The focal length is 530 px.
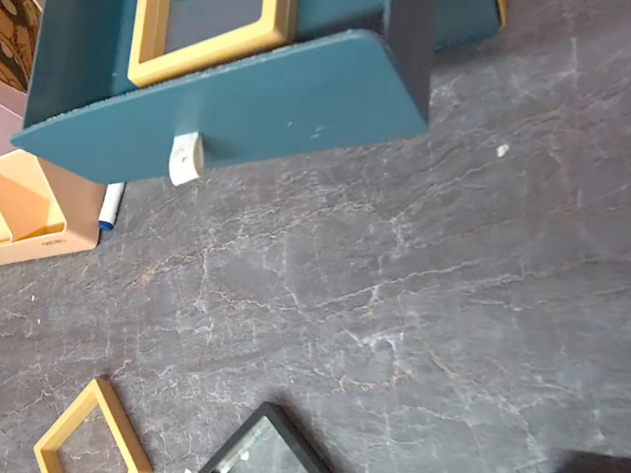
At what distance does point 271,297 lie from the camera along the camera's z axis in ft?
1.290

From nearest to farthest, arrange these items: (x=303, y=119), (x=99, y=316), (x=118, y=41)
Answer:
(x=303, y=119) → (x=118, y=41) → (x=99, y=316)

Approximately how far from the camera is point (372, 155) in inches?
15.84

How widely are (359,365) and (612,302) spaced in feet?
0.421

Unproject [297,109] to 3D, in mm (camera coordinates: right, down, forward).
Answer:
(-9, -45, 210)

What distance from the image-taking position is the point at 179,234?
0.447m

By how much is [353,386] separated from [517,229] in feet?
0.411

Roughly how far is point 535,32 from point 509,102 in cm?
4.4

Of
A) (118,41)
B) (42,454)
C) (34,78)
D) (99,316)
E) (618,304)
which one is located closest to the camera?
(34,78)

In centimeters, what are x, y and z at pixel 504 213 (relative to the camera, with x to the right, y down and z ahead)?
(10.2, -1.1, 35.7)

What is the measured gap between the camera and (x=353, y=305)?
1.211ft

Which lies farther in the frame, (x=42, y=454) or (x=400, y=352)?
(x=42, y=454)

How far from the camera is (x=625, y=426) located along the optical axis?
30.1 cm

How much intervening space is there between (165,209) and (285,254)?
0.430 feet

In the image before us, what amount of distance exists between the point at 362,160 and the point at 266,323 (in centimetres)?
12.6

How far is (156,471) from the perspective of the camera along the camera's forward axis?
37.7 centimetres

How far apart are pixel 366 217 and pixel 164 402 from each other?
0.199 m

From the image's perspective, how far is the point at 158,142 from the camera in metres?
0.238

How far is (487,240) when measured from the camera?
0.354m

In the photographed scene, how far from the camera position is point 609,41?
0.370m

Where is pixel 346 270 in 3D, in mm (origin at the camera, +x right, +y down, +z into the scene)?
(17, 22, 380)

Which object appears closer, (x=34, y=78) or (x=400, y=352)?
(x=34, y=78)

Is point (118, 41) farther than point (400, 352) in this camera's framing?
No
